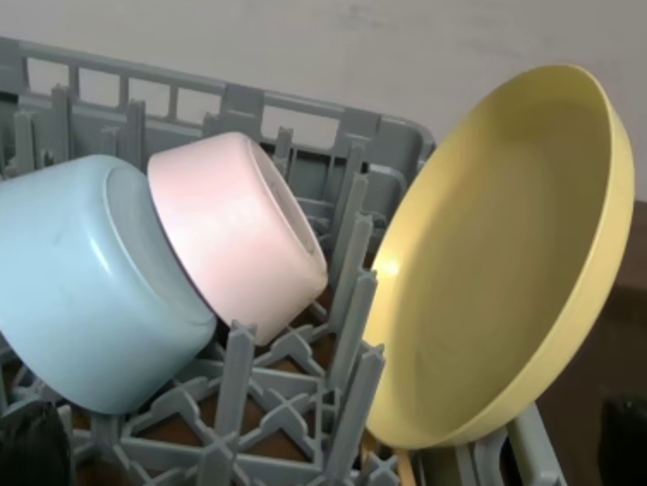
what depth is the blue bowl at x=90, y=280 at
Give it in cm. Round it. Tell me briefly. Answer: Around 21 cm.
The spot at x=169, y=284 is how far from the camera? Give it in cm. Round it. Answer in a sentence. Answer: I'd estimate 24 cm.
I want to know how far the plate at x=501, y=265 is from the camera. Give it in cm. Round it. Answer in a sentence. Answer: The depth is 26 cm.
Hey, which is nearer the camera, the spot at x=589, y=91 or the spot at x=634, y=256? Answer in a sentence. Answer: It's the spot at x=589, y=91.
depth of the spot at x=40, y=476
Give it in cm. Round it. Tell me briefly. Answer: Close to 9 cm.
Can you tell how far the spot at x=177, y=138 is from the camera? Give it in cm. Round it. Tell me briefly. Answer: 45 cm or so.
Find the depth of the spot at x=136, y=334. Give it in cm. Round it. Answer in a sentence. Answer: The depth is 22 cm.
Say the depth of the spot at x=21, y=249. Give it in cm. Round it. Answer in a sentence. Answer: The spot at x=21, y=249 sits about 21 cm away.
